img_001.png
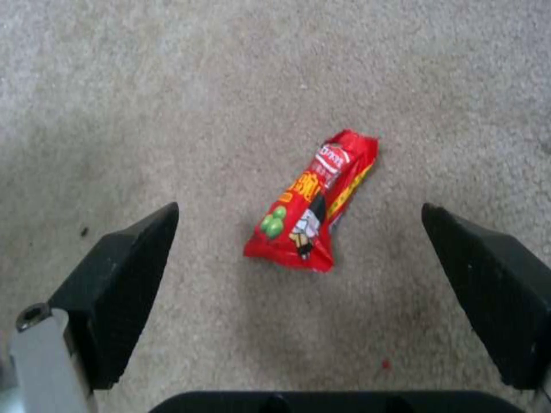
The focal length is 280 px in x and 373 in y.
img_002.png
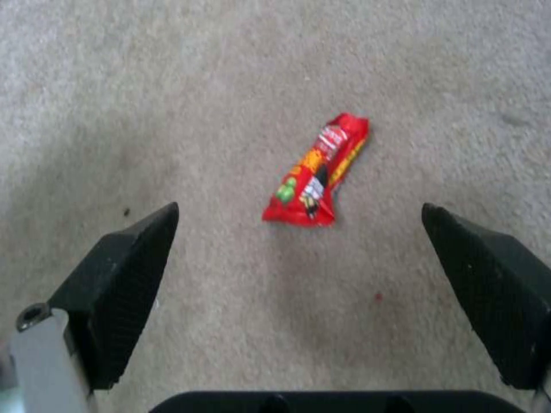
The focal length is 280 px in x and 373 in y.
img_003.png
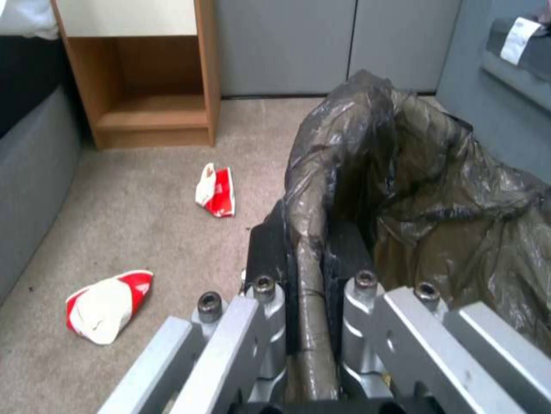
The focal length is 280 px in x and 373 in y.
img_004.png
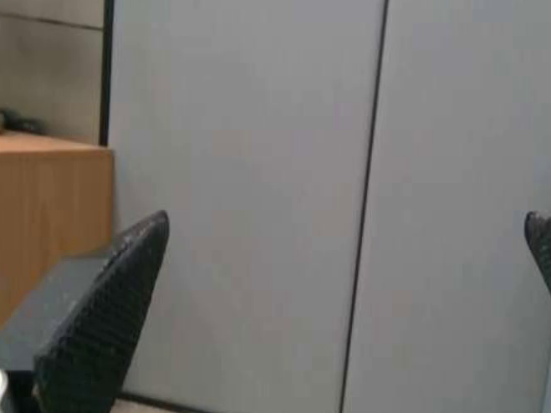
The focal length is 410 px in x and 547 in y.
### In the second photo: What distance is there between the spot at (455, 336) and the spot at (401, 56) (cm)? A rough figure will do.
14

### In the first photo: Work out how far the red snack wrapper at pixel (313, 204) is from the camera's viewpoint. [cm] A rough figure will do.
14

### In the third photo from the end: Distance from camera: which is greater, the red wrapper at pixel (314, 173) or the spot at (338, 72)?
spot at (338, 72)

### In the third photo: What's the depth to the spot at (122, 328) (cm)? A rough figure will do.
54

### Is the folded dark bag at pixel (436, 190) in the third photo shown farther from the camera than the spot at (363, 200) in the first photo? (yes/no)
yes

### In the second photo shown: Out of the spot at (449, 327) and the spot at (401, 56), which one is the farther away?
spot at (401, 56)

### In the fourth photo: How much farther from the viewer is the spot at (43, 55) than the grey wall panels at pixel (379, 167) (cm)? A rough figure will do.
13

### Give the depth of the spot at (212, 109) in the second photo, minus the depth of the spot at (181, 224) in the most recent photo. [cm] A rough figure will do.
-68

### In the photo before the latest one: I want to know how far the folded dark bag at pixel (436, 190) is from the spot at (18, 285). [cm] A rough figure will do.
79

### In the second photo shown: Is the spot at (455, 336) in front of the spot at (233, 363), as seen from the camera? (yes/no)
yes

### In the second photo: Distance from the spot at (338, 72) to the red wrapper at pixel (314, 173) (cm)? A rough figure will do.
7

